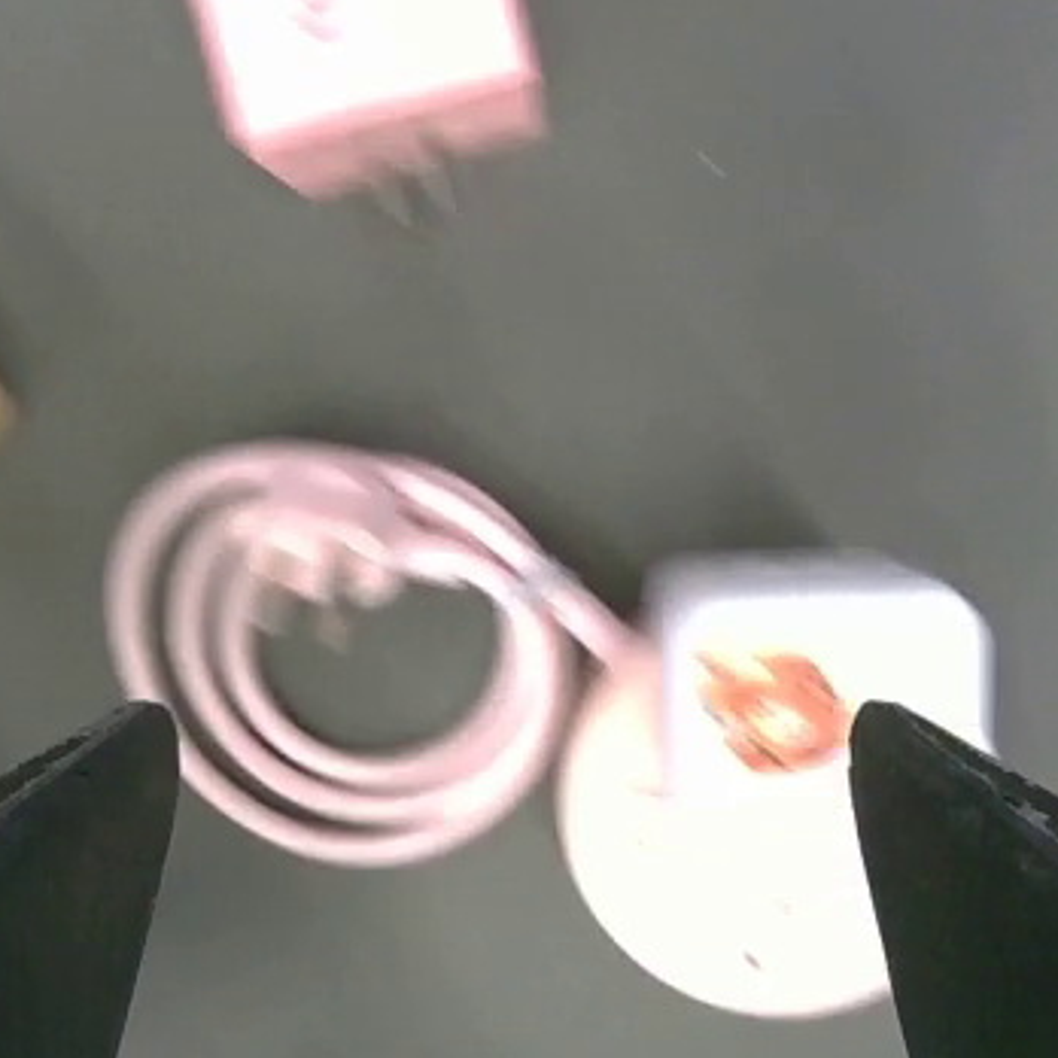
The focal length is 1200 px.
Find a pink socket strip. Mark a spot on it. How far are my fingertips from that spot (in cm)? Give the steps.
Where the fingertips would meet: pixel (511, 725), depth: about 14.9 cm
Pink socket strip: pixel (259, 524), depth: about 27.1 cm
Ahead = object depth - fingertip depth = 27.1 - 14.9 = 12.2 cm
Right of the fingertips: about -6.0 cm
Down from the fingertips: about -2.9 cm
Total distance = sqrt(ahead^2 + right^2 + down^2) = sqrt(12.2^2 + (-6.0)^2 + (-2.9)^2) = 13.9 cm
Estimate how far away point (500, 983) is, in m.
0.32
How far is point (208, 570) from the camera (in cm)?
29.8
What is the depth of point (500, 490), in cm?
30.0
